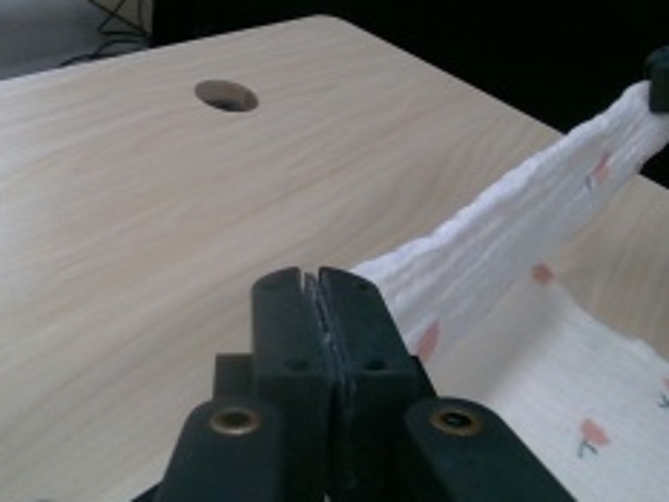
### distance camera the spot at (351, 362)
Approx. 76 mm.

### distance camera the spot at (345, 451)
Approx. 76 mm.

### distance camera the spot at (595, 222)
Approx. 486 mm.

